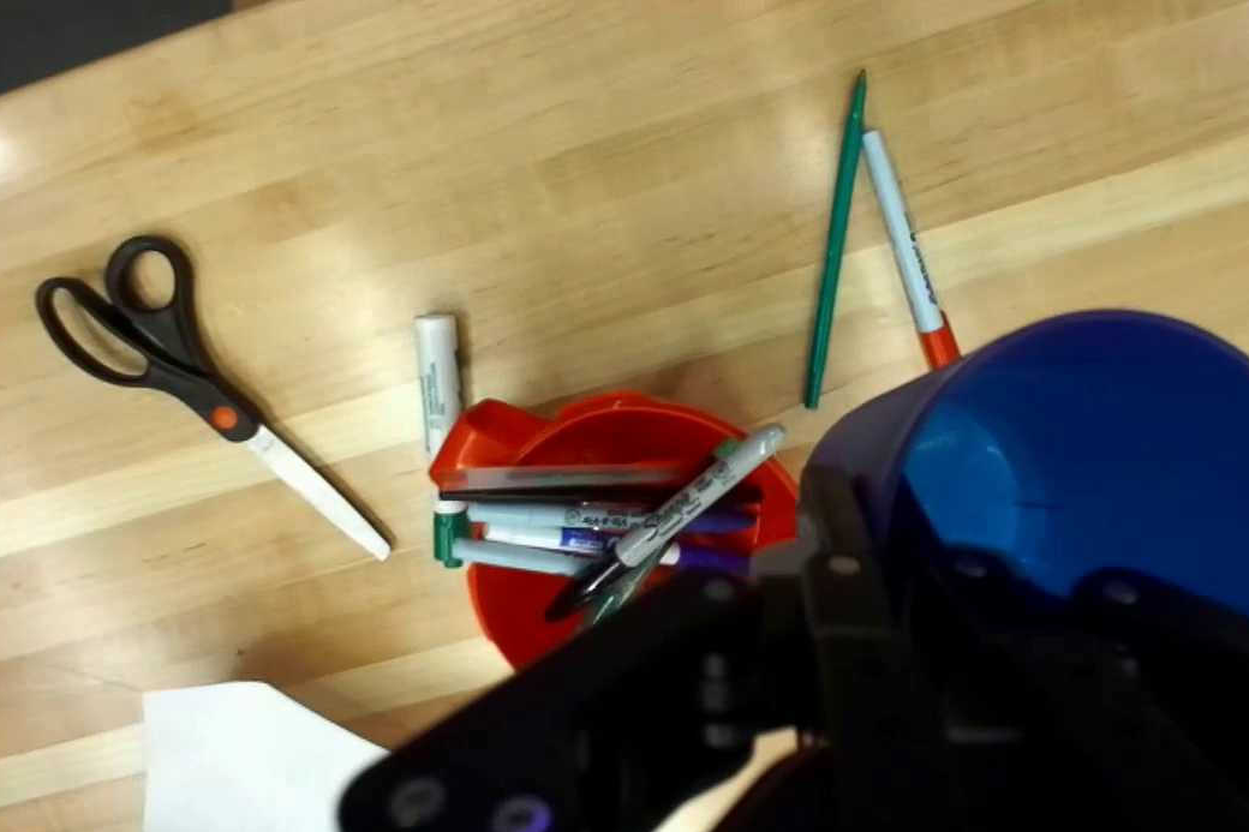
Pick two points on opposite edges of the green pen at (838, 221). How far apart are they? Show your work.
Actual size ≈ 14.6 cm
Endpoints: (808, 408), (863, 72)
Size in pixels = √((863 - 808)² + (408 - 72)²) = 340 px
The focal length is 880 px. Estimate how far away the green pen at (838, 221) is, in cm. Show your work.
Depth = focal length · actual size / size in pixels = 880 · 14.6 / 340 = 37.8 cm
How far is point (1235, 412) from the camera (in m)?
0.169
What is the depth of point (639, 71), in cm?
38.2
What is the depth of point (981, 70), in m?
0.374
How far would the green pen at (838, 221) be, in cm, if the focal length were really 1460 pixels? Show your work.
Depth = focal length · actual size / size in pixels = 1460 · 14.6 / 340 = 62.7 cm
